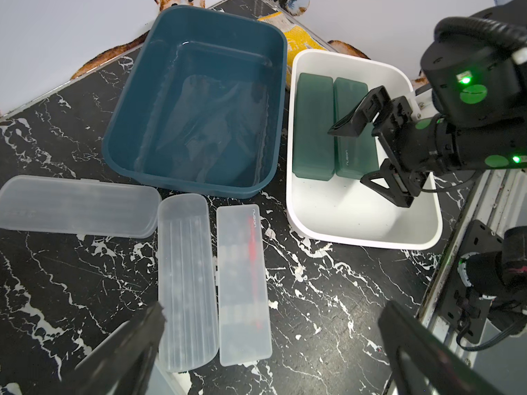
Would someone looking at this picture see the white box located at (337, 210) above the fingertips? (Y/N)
Y.

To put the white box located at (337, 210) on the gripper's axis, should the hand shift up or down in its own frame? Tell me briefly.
The gripper should go down.

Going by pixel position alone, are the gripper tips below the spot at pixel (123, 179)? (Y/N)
Y.

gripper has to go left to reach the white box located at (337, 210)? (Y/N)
N

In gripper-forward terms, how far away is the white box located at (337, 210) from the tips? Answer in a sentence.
In the gripper's forward direction, the gap from the tips to the white box located at (337, 210) measures 11.1 inches.

